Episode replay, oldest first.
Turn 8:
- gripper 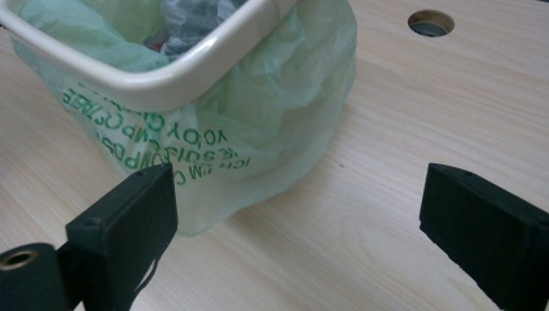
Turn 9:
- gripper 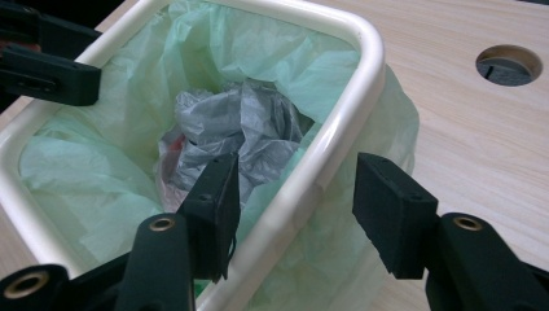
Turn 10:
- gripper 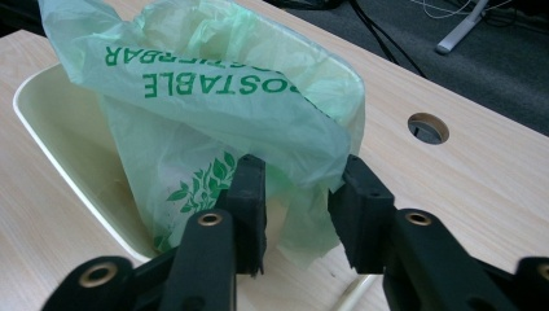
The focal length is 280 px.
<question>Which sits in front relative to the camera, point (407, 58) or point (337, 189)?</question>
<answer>Point (337, 189).</answer>
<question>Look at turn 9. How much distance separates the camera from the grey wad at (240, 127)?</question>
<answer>0.185 meters.</answer>
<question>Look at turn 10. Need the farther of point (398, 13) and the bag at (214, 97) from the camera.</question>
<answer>Point (398, 13).</answer>
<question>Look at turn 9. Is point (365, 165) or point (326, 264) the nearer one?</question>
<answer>Point (365, 165).</answer>
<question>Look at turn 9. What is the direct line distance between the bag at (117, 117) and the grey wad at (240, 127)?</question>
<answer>0.075 meters.</answer>
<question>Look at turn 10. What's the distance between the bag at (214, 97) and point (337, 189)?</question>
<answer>0.051 meters.</answer>
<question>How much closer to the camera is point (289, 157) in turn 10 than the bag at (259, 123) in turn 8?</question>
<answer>0.069 meters.</answer>
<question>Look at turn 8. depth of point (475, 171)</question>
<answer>0.230 meters.</answer>
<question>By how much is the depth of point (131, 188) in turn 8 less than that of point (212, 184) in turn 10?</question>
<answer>0.069 meters.</answer>
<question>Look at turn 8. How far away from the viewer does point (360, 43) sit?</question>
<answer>0.320 meters.</answer>
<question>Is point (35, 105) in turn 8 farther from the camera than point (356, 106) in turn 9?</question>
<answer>Yep.</answer>
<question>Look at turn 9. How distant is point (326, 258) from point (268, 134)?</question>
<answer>0.086 meters.</answer>
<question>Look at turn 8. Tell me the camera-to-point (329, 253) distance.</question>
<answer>0.212 meters.</answer>
